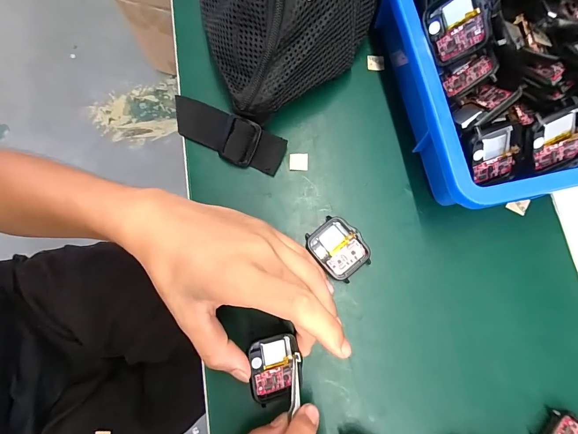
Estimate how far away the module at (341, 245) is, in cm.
25.2
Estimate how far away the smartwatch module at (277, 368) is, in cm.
22.3
